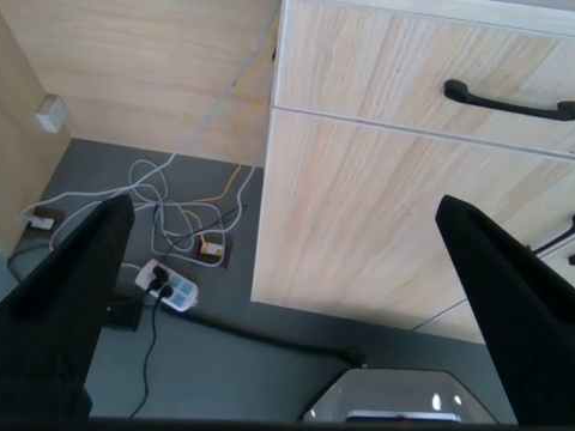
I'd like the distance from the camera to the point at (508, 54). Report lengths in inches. It's 14.0 in away.
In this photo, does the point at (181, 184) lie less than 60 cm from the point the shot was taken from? No.
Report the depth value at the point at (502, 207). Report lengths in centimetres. Somewhere near 54.9 cm.
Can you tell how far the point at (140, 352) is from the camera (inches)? Estimated at 38.5 in.
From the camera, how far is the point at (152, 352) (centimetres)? It's roughly 98.2 cm from the lens.
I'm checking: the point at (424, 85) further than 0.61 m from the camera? No.
